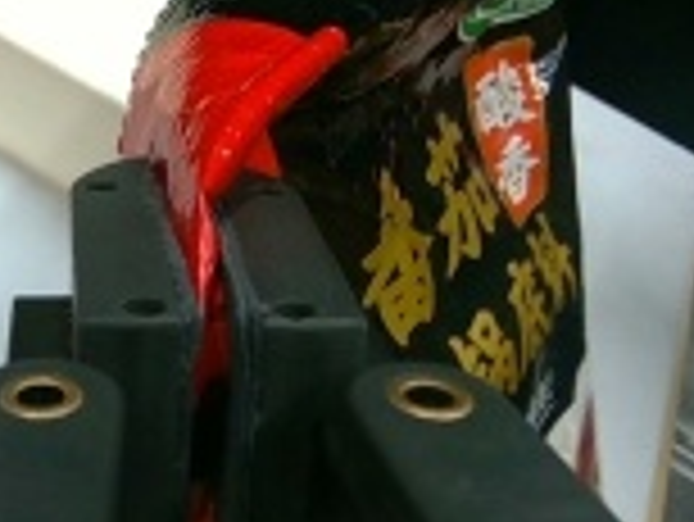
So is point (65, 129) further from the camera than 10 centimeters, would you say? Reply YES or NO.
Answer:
YES
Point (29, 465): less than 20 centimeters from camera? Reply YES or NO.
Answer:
YES
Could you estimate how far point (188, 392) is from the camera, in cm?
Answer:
8.3
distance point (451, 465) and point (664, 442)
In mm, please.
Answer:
287
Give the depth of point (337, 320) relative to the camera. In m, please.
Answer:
0.080
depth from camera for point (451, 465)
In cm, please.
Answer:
6.9
